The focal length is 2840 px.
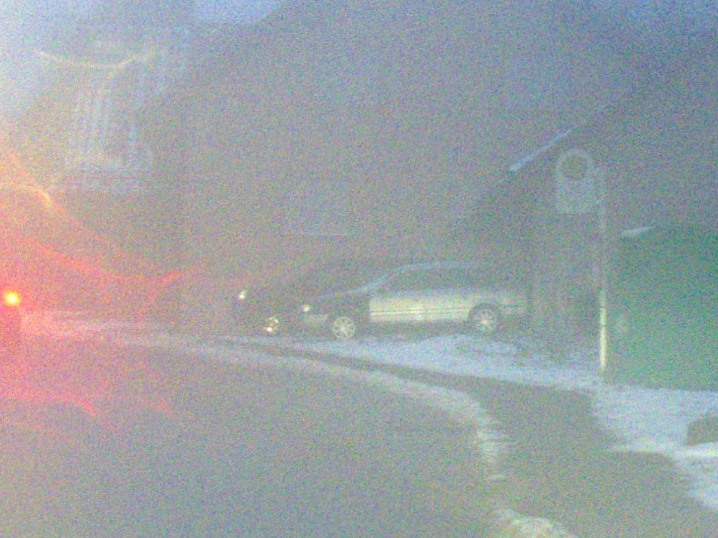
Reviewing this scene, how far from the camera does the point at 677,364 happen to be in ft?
114

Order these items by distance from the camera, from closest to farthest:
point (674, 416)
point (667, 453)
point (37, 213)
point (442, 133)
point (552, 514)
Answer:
point (552, 514)
point (667, 453)
point (674, 416)
point (442, 133)
point (37, 213)

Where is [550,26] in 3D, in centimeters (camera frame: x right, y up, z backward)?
(401, 504, -5961)

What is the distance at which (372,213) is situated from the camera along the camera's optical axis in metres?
59.5

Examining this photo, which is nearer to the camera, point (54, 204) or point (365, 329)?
point (365, 329)

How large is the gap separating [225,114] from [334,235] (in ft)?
11.2

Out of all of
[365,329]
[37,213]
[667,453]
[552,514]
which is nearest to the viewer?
[552,514]

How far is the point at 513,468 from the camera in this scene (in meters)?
22.6

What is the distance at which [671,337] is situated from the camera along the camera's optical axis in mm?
34677

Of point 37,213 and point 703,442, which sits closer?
point 703,442

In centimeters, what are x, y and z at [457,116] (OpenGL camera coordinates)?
(207, 318, -5954)

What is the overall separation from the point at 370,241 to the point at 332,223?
902mm

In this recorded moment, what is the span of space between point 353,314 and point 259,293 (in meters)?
3.62

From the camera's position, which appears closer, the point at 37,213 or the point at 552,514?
the point at 552,514

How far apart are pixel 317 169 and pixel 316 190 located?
0.45 metres

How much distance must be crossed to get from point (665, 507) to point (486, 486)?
2.77 m

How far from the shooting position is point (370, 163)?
59459 mm

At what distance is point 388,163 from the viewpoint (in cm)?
5951

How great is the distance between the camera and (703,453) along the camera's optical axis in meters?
22.7

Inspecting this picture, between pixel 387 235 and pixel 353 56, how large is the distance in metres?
3.79

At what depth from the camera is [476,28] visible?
59579 mm

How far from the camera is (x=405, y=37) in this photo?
59.6m

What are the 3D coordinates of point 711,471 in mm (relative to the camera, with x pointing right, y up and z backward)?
(2638, -1504, -21240)
